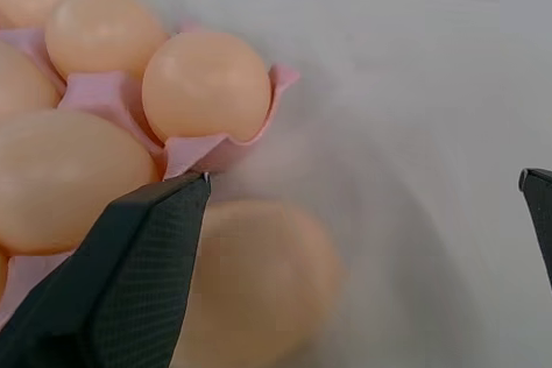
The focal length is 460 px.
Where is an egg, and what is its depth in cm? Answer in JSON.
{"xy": [206, 82], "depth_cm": 13.7}
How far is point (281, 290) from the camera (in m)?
0.104
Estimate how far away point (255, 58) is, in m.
0.148
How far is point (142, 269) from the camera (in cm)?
6.8
